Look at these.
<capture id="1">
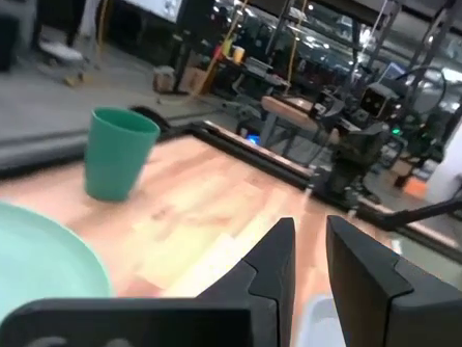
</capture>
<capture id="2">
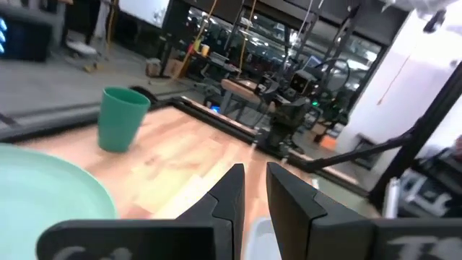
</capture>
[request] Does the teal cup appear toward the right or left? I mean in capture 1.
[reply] left
